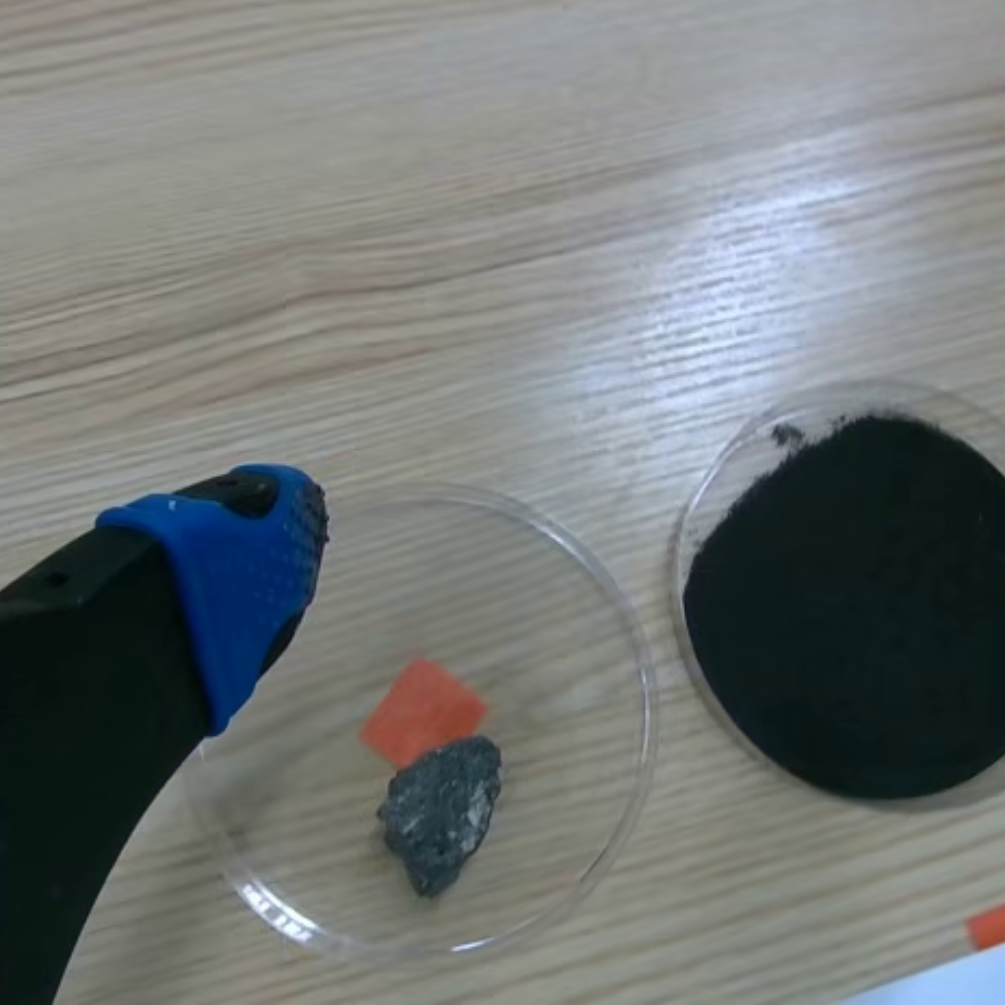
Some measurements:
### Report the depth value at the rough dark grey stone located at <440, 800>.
0.171 metres.

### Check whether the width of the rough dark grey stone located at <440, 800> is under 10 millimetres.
No.

